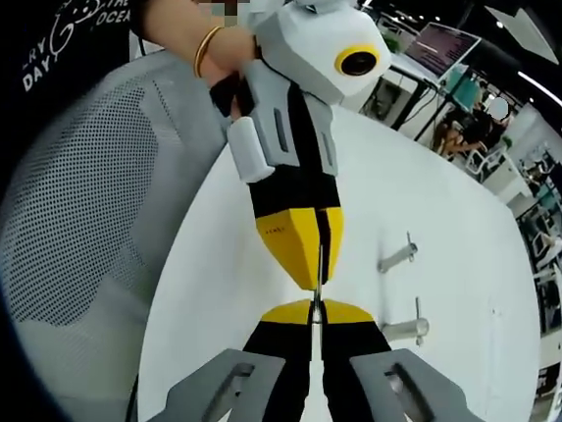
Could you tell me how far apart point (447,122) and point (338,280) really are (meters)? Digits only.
2.193
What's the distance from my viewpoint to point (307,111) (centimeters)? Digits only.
12.7
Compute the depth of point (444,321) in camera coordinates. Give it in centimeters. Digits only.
20.5
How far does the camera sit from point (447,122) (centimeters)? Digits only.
142.5
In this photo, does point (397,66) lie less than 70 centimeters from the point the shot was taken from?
Yes.
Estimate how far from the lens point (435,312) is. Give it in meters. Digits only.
0.212
